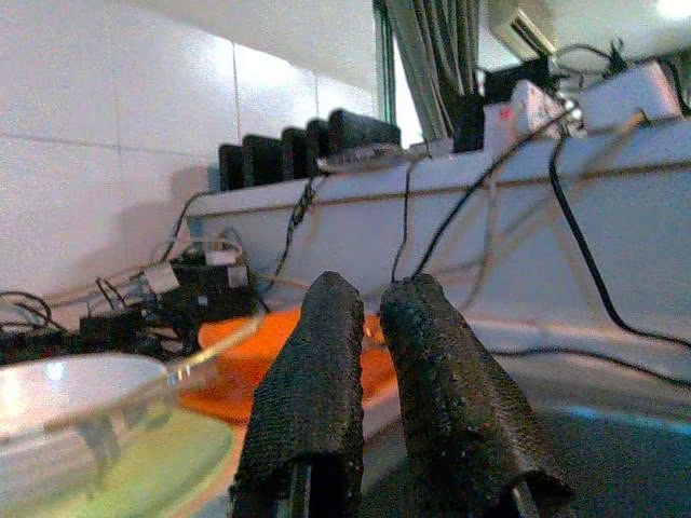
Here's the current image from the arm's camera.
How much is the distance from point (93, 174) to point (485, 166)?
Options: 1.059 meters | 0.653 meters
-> 0.653 meters
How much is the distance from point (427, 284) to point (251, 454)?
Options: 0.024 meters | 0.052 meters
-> 0.052 meters
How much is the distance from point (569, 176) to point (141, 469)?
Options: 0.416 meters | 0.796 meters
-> 0.416 meters
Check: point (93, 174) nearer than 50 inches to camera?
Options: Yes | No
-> Yes
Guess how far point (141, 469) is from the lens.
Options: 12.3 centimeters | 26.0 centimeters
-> 26.0 centimeters
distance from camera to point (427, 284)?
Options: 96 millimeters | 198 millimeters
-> 96 millimeters
